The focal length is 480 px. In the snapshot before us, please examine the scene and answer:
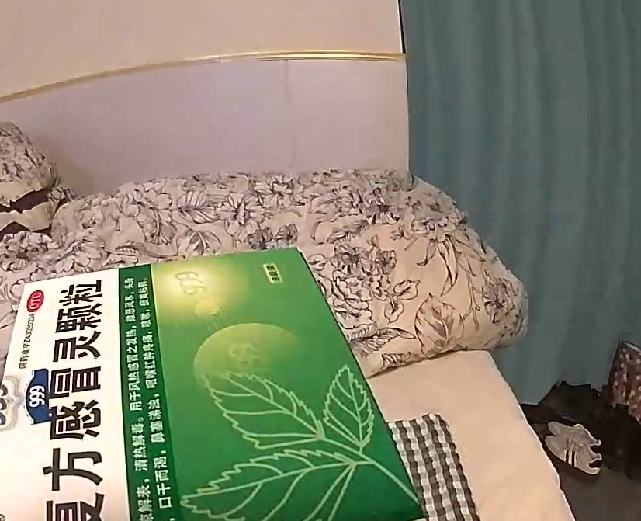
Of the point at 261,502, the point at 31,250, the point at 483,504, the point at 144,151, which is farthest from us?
the point at 144,151

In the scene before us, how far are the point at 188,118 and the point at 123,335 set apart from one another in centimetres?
133.6

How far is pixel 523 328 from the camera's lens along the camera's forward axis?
879 millimetres

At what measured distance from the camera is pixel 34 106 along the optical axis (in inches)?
50.59

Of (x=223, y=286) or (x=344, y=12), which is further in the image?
(x=344, y=12)

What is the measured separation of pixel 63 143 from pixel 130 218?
2.324 ft

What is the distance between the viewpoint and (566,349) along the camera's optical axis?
1.59 meters

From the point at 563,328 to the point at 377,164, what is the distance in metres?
0.88

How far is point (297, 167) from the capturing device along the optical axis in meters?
1.36

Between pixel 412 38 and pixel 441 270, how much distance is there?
31.45 inches

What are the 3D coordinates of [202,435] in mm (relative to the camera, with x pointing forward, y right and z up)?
(77, -20, -30)

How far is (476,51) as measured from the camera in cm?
129.3

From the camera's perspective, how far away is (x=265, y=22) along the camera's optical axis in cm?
124.3

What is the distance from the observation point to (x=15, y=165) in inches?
38.70

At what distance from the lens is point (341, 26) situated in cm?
124.6

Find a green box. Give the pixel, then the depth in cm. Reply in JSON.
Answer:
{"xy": [203, 430], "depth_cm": 7.8}

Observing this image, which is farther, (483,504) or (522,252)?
(522,252)

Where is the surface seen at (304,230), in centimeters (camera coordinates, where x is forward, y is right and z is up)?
(89.0, -2.8, 5.4)
